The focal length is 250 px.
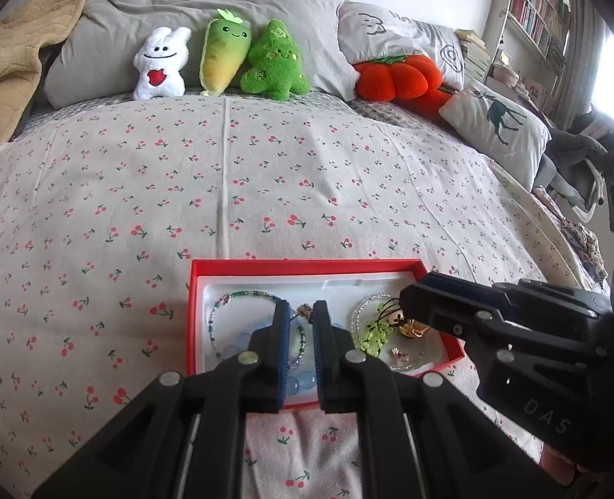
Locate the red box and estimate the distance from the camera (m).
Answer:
[199,315], 0.136 m

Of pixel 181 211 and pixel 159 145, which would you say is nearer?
pixel 181 211

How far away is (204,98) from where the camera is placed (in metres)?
0.343

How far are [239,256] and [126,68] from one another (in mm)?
551

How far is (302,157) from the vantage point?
0.322m

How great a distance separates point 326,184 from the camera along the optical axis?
0.307m

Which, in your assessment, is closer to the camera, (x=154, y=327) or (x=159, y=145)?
(x=154, y=327)

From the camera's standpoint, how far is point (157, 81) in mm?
353

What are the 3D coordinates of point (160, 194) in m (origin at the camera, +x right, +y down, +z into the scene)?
(-0.159, -0.059, 0.238)

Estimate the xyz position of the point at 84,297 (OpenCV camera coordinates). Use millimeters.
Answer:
(-183, 41, 146)

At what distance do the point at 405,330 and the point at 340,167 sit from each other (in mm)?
243

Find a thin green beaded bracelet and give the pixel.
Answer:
(244,294)

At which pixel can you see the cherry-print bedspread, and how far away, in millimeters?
[269, 183], 291 millimeters

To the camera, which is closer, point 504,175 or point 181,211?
point 181,211

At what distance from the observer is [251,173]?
29.3cm

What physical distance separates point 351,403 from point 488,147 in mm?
840

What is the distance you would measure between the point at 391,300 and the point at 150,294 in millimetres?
189

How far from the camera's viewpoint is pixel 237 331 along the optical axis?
0.143 m

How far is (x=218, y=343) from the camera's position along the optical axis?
0.134 m

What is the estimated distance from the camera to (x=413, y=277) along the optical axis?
20.3 cm
